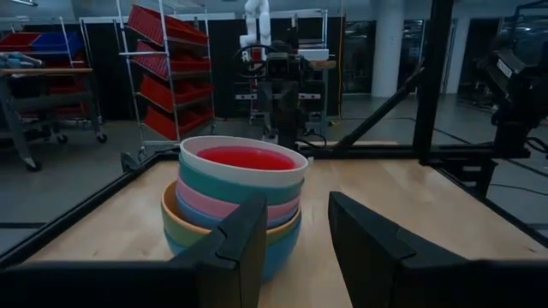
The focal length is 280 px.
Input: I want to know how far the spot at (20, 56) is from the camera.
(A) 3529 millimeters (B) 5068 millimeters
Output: (A)
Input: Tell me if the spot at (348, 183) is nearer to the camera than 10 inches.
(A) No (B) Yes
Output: (A)
